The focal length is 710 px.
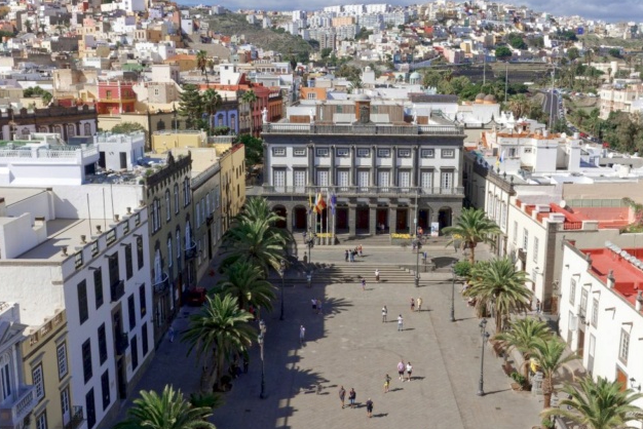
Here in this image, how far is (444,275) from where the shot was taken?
58213 millimetres

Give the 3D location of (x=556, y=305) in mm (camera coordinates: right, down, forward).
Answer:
(15306, 5924, 45316)

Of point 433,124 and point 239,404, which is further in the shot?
point 433,124

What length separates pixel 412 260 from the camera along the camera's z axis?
61170 mm

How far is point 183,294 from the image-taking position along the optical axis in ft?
164

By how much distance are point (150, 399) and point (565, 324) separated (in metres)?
25.7

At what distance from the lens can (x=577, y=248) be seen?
4001 cm

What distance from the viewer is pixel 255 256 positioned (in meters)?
47.6

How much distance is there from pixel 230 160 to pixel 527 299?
33933 mm

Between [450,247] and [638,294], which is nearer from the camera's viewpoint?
[638,294]

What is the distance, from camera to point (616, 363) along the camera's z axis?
101ft

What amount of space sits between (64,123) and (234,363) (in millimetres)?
48787

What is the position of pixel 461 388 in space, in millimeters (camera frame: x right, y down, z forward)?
(7502, 9308, 37342)

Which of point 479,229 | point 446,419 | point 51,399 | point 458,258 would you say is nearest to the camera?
point 51,399

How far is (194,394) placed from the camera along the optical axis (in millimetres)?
29466

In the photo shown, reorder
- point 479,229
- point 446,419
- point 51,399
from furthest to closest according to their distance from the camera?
point 479,229 → point 446,419 → point 51,399

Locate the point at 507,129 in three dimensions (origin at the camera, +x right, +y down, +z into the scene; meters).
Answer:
(20.67, -9.38, 77.78)

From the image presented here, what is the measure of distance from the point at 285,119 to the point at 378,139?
10.5 meters

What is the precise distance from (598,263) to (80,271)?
2606 centimetres

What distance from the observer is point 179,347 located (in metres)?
42.6

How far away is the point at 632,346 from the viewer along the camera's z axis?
29.1 meters

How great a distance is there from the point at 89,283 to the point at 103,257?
2.05 metres

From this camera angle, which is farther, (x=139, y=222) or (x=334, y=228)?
(x=334, y=228)
